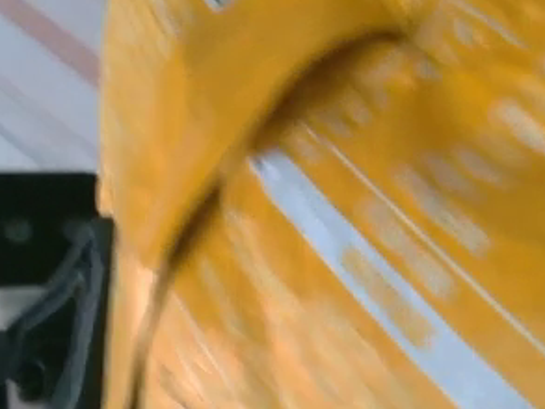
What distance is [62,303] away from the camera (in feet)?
0.612

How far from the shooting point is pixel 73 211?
243 millimetres

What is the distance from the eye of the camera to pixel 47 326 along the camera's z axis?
0.194 metres

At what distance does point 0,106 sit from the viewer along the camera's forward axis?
29.60 inches
